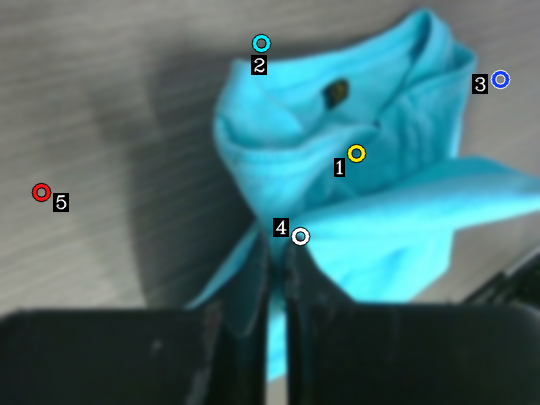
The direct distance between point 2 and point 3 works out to 25.3 cm.
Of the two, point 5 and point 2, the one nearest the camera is point 5.
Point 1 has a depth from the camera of 25.7 cm.
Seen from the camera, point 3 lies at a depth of 34.0 cm.
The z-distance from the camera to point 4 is 15.4 cm.
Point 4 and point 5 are 11.5 cm apart.
